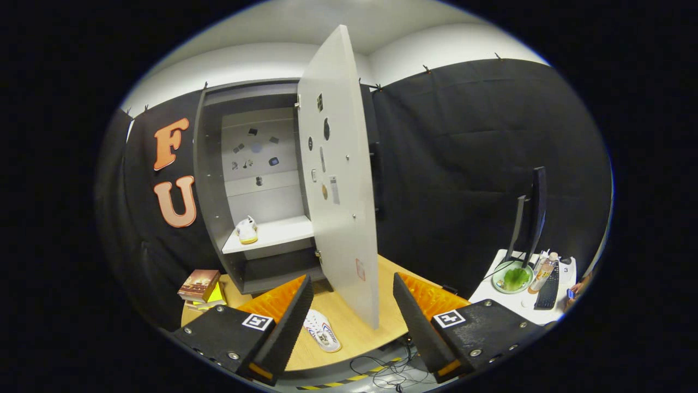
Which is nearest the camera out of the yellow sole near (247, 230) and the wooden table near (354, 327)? the wooden table
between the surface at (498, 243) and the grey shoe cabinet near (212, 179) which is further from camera the surface at (498, 243)
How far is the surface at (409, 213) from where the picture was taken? 1116 mm
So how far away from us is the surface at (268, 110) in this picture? 624 mm
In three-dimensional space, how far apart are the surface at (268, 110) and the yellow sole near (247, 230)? 585 mm
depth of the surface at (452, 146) 783 mm
